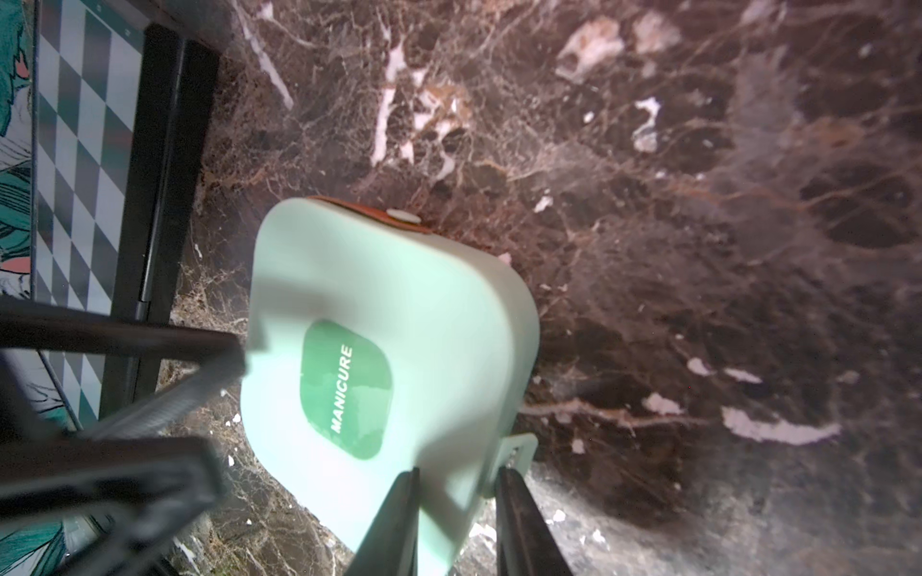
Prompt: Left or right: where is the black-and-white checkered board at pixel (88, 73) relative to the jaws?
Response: Horizontally, the black-and-white checkered board at pixel (88, 73) is offset from the gripper to the left.

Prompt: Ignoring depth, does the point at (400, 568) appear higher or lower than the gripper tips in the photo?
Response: The point at (400, 568) is lower in the photo.

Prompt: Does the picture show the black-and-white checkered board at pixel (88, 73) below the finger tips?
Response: No.

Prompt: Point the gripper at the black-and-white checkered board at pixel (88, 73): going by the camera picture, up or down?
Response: Going by the hand-eye camera, the hand must shift toward the black-and-white checkered board at pixel (88, 73) up.

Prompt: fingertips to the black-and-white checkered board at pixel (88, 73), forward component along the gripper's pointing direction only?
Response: In the gripper's forward direction, the gap from the tips to the black-and-white checkered board at pixel (88, 73) measures 13.5 cm.

